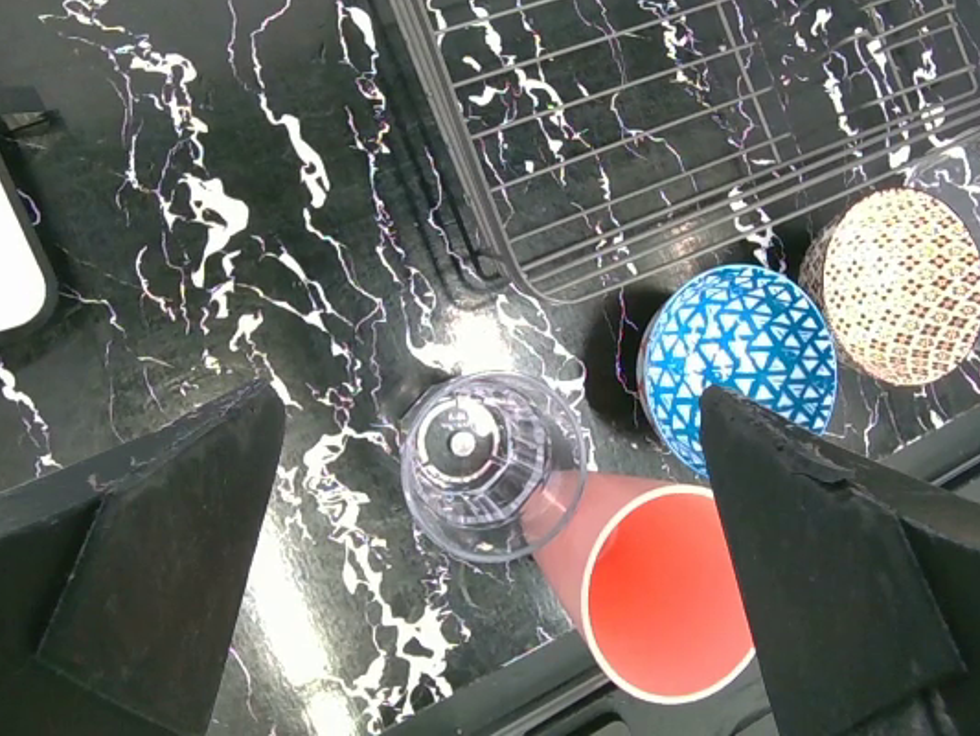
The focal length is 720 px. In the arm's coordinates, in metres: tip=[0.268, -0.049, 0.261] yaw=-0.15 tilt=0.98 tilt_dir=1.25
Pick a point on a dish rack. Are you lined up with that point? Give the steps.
Dish rack: at (677, 54)
Going straight down, the gripper lands at: (381, 375)
Gap right in the image ≈ 0.179 m
Gap up in the image ≈ 0.203 m
Image right, in the arm's axes = (cos(yaw), sin(yaw)) = (cos(-0.15), sin(-0.15)) = (0.989, -0.149)
Image up, in the arm's axes = (-sin(yaw), cos(yaw)) = (0.149, 0.989)
Move = gap right × image right + gap up × image up = 0.179 × (0.989, -0.149) + 0.203 × (0.149, 0.989) = (0.207, 0.174) m
New position = tip + move = (0.268, -0.049) + (0.207, 0.174) = (0.475, 0.125) m
Distance to move = √(0.207² + 0.174²) = 0.270 m
Lined up (within 0.02 m)? 0.270 ≥ 0.02, so no
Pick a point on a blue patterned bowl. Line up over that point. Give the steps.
Blue patterned bowl: at (740, 330)
Going straight down, the gripper lands at: (381, 375)
Gap right in the image ≈ 0.192 m
Gap up in the image ≈ 0.027 m
Image right, in the arm's axes = (cos(yaw), sin(yaw)) = (cos(-0.15), sin(-0.15)) = (0.989, -0.149)
Image up, in the arm's axes = (-sin(yaw), cos(yaw)) = (0.149, 0.989)
Move = gap right × image right + gap up × image up = 0.192 × (0.989, -0.149) + 0.027 × (0.149, 0.989) = (0.194, -0.002) m
New position = tip + move = (0.268, -0.049) + (0.194, -0.002) = (0.462, -0.051) m
Distance to move = √(0.194² + (-0.002)²) = 0.194 m
Already lined up (within 0.02 m)? 0.194 ≥ 0.02, so no
